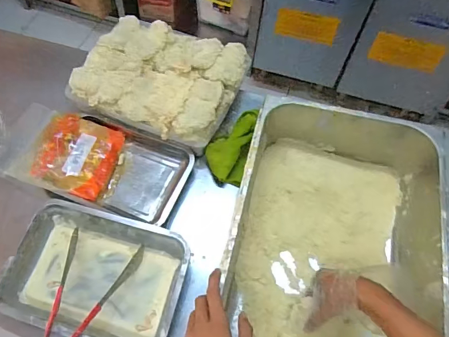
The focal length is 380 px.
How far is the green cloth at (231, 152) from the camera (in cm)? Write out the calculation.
Edges: (252, 109), (232, 185)
True size ≈ 16.6 cm
Apparent size = √((252 − 232)² + (185 − 109)²) = 79 px
Depth = focal length × true size ÷ apparent size = 380 × 16.6 ÷ 79 = 79.8 cm
